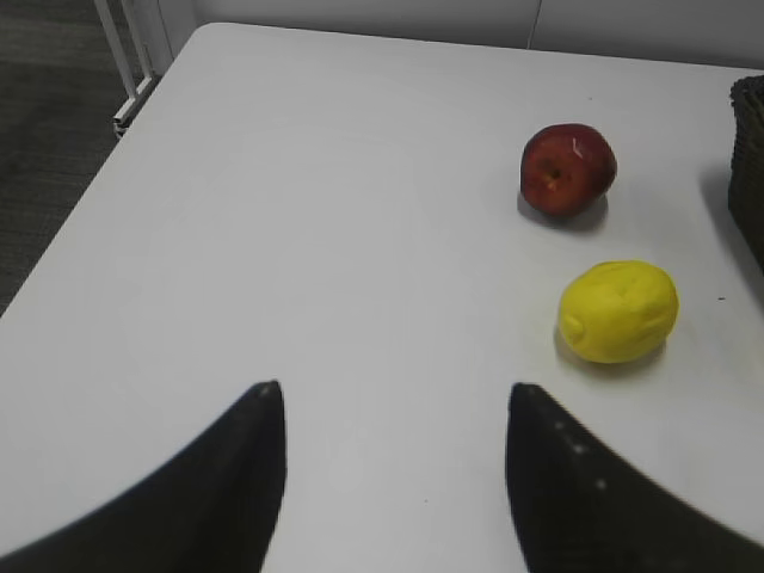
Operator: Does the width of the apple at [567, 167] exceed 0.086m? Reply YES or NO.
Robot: NO
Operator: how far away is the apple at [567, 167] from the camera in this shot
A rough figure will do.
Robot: Roughly 42cm.
